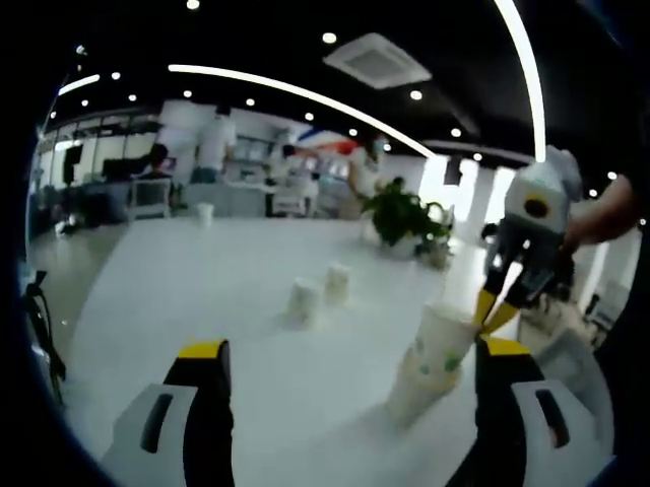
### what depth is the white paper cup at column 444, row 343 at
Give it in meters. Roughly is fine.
0.17 meters

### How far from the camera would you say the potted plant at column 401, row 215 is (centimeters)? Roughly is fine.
78 centimeters

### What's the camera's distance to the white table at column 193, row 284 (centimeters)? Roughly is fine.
39 centimeters

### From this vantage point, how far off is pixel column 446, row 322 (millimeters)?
172 millimeters

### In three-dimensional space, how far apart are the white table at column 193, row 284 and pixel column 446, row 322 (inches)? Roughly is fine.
19 inches

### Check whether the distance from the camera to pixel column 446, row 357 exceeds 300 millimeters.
no

